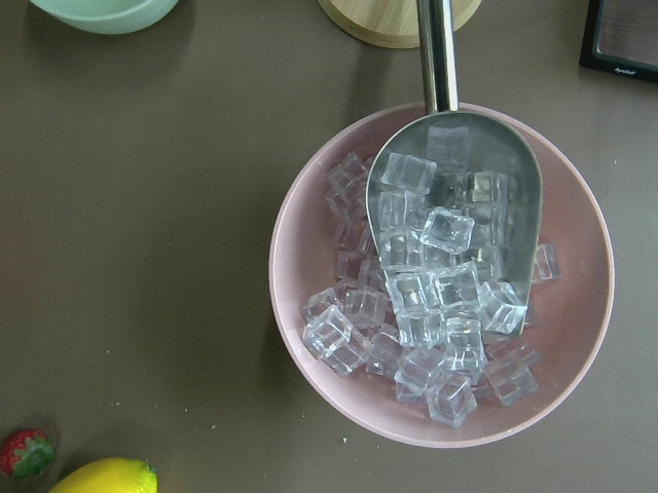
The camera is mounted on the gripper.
Of the pink ice bowl @ (x=443, y=278) and the spot at (x=179, y=62), which lies nearer to the camera? Reply in plain English.
The pink ice bowl @ (x=443, y=278) sits closer.

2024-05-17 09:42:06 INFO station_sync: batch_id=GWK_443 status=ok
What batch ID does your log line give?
GWK_443

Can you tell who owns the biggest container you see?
No, I can't tell who owns it from what I see.

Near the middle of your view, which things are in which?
clear cubes and a scoop in a pink bowl

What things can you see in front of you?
pink bowl, clear cubes, metal scoop, strawberry, yellow fruit, green bowl

